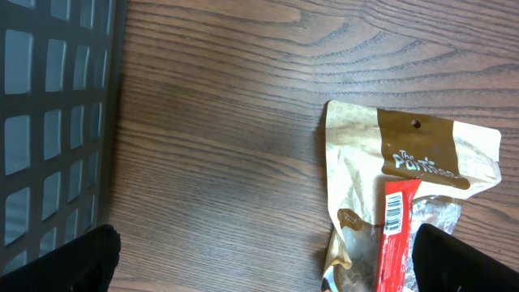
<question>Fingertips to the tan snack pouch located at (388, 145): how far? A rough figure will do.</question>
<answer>Approx. 16 centimetres</answer>
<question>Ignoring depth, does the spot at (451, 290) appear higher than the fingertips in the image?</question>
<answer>No</answer>
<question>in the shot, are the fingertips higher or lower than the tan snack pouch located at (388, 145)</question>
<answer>Lower</answer>
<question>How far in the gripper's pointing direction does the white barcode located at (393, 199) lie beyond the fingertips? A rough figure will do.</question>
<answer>Approx. 9 centimetres</answer>
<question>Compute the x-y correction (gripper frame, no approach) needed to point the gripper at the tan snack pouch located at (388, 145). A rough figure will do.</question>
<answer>10 centimetres to the right; 2 centimetres down</answer>
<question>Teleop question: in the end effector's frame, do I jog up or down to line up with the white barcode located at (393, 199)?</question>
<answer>Down</answer>
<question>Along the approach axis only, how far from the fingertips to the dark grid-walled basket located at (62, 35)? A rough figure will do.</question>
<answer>Approx. 8 centimetres</answer>
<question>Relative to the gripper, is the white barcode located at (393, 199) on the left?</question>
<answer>No</answer>
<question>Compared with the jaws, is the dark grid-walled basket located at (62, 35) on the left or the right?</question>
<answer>Left</answer>
